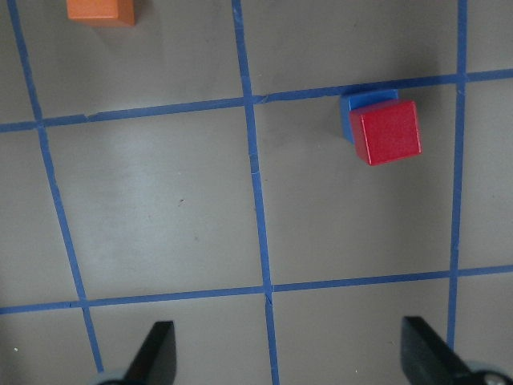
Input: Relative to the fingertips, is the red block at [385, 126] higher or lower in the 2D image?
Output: higher
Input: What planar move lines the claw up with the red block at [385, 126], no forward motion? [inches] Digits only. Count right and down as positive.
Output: 4, -4
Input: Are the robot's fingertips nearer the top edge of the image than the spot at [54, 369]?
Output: yes
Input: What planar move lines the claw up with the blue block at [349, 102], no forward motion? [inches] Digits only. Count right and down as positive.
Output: 3, -5
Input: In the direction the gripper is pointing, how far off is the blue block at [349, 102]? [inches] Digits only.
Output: 9
